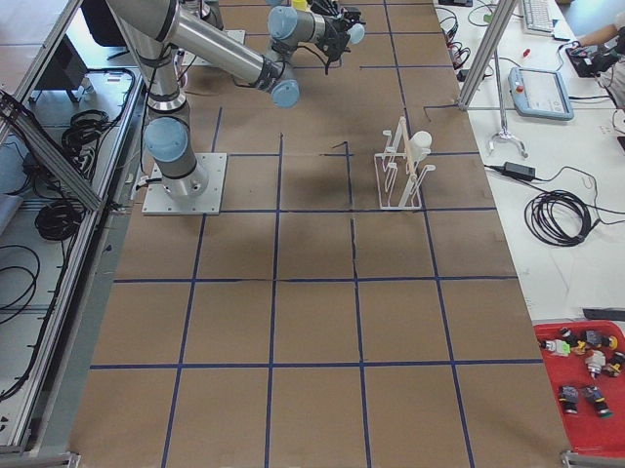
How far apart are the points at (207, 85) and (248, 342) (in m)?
1.050
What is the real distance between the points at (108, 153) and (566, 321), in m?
2.373
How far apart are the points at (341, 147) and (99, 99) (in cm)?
196.7
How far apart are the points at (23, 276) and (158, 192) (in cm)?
113.4
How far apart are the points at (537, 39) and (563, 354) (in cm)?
153.0
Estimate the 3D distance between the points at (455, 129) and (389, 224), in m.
0.505
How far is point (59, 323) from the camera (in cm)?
167.2
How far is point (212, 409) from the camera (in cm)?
89.4
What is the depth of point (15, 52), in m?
1.561
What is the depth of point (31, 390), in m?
1.523
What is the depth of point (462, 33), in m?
1.770
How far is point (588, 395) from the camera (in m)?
0.945
